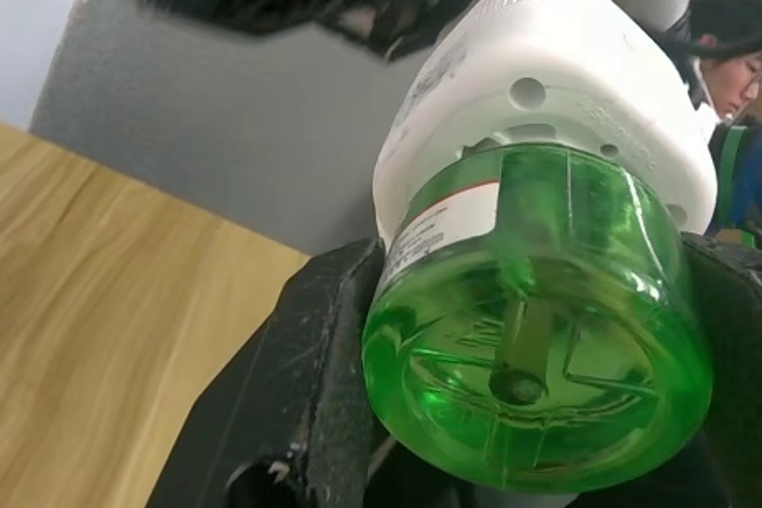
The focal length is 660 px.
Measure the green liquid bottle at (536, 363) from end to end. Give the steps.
Physical size ≈ 4.8 cm
Endpoints: (494, 148), (562, 491)
Size in the image = √((562 - 494)² + (491 - 148)²) = 350 px
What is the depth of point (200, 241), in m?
0.473
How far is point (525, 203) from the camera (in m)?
0.080
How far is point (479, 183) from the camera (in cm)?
8.6
